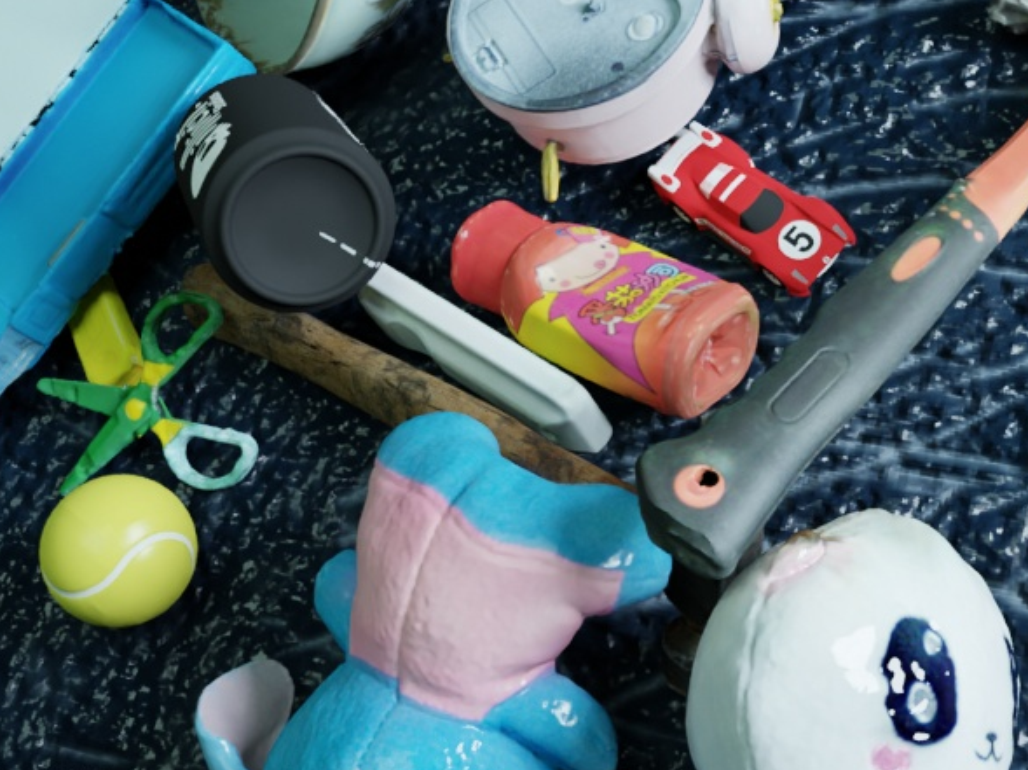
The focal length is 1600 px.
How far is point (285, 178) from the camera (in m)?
0.674
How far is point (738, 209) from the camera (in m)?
0.676
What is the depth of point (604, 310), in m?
0.651
